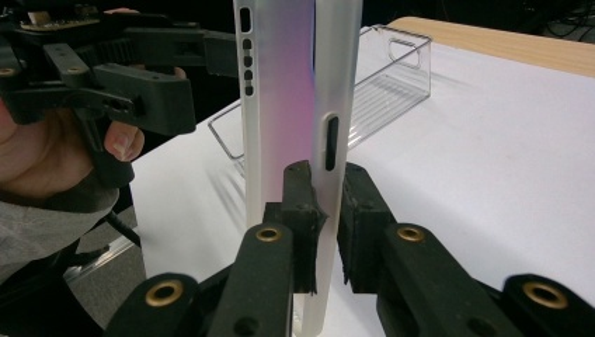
At what distance from the camera does the spot at x=559, y=157 appear?
Answer: 26.6 centimeters
distance from camera to the spot at x=101, y=170?
Answer: 22.3 centimeters
Taking 80 centimeters as the threshold, is the spot at x=386, y=32 beyond it from the camera?
Answer: No
